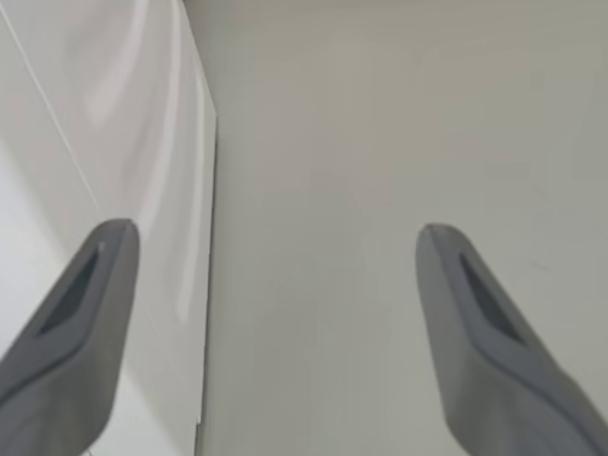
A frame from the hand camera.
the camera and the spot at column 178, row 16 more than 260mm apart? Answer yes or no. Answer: Yes
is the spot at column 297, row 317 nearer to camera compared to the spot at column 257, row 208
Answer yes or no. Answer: Yes
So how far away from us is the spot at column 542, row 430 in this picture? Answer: 82mm
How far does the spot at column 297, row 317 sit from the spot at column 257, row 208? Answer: 136mm
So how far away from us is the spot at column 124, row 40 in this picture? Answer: 457mm
